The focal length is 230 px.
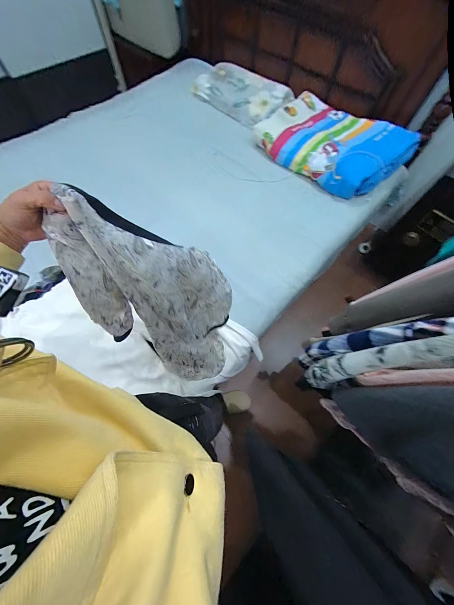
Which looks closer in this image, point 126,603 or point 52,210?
point 126,603

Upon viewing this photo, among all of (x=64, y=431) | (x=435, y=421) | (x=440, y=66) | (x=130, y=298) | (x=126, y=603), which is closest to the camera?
(x=126, y=603)

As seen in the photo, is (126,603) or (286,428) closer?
(126,603)

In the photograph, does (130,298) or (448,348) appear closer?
(448,348)

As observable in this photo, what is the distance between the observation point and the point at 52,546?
0.361 feet

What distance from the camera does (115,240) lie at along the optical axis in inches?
15.94

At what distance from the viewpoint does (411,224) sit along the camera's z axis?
1.33 m

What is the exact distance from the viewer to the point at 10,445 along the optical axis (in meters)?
0.15

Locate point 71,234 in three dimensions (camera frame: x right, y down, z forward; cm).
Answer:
(-24.8, -10.9, 36.7)

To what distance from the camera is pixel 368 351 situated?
391 millimetres

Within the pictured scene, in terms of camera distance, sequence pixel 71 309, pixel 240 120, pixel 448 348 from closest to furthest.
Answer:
pixel 448 348
pixel 71 309
pixel 240 120

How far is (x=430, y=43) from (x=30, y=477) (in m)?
1.99

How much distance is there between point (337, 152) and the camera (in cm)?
120.5

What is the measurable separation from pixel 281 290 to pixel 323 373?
1.893 feet

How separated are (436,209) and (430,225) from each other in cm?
8.7

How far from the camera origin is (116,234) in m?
0.40

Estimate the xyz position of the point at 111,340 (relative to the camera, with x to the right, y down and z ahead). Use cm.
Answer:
(-41.9, 13.9, 84.3)

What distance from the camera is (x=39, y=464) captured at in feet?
0.53

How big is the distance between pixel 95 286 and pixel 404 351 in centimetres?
50.0

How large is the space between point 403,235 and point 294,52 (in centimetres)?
127.0

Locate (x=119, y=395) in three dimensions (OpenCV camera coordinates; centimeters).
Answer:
(-11.4, 9.8, 24.5)

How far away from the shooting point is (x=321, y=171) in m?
1.20

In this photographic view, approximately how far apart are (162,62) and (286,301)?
184.7cm
